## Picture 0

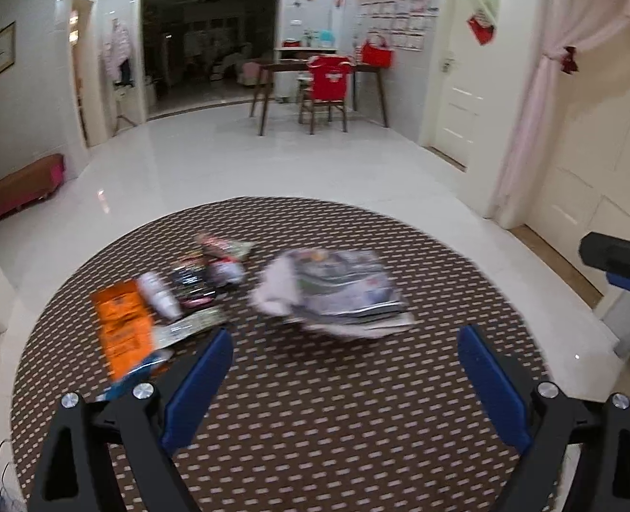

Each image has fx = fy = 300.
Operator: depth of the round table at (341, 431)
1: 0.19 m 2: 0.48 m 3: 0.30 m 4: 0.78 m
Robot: 1
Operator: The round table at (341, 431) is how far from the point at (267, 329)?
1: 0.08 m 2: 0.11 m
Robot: 2
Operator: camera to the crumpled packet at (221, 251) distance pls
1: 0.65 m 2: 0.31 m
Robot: 2
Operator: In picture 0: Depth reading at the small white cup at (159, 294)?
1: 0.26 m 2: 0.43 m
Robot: 1
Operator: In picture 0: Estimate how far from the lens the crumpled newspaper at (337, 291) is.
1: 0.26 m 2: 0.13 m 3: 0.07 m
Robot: 1
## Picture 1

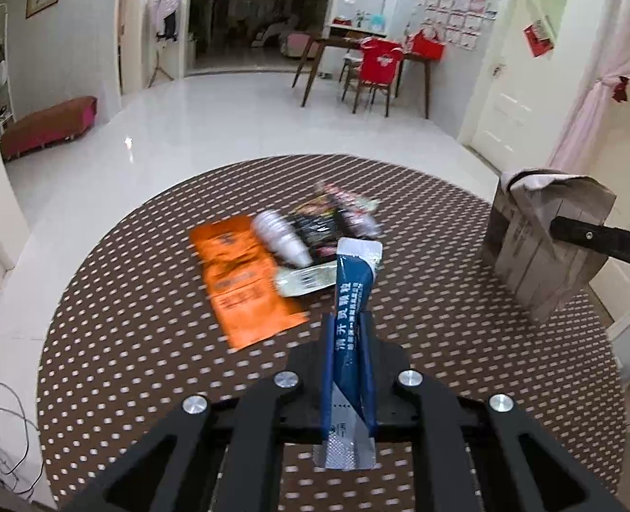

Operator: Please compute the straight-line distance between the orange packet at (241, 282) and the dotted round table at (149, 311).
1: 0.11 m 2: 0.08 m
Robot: 2
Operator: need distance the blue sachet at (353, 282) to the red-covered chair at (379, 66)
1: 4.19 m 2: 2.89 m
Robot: 2
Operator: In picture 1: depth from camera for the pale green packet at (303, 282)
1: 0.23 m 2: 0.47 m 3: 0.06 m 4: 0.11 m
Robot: 1
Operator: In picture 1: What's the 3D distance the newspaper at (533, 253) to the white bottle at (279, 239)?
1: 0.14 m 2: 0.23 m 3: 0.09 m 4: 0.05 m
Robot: 2
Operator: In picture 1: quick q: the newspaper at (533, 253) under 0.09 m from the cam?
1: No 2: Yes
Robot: 1
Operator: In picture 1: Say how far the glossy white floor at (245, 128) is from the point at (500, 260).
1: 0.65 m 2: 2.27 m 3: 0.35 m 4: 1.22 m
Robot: 2
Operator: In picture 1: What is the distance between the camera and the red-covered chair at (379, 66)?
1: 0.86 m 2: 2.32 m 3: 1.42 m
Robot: 2
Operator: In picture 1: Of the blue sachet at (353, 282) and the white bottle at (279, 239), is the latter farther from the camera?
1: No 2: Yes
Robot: 2
